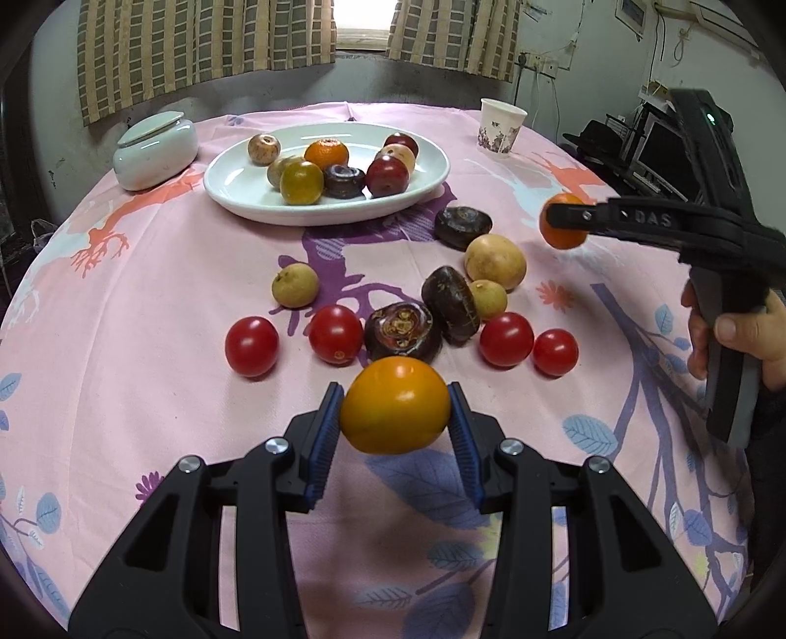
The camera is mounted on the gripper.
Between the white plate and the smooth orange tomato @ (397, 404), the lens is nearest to the smooth orange tomato.
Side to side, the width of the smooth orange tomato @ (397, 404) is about 39 mm.
